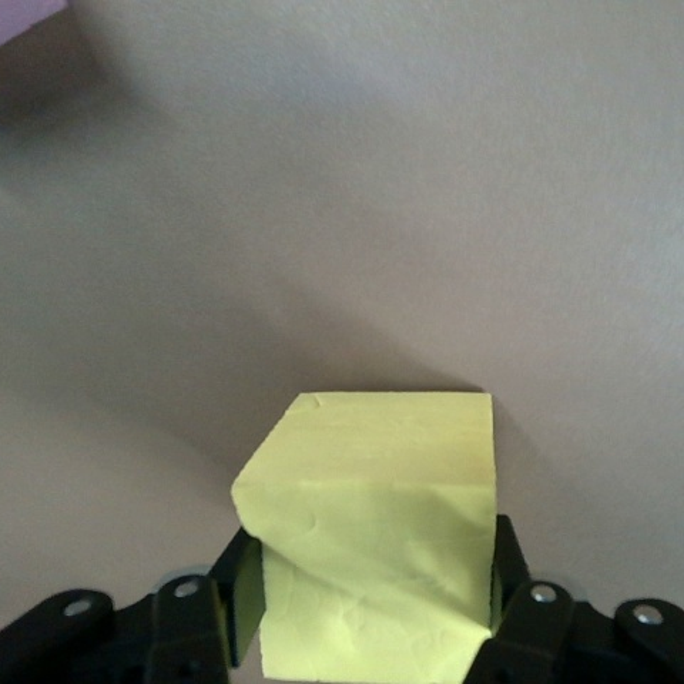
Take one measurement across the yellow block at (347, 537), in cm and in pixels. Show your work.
Physical span ≈ 5.6 cm
Opposite edges: (258, 537), (493, 537)
Span in the image = 493 − 258 = 235 px
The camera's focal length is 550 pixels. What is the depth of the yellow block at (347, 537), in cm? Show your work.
Distance from the camera = focal length × physical span ÷ span in the image = 550 × 5.6 ÷ 235 = 13.1 cm
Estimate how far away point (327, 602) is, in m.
0.135
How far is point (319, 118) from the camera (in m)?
0.163
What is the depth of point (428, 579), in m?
0.131
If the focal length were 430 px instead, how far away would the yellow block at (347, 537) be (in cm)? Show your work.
Distance from the camera = focal length × physical span ÷ span in the image = 430 × 5.6 ÷ 235 = 10.2 cm
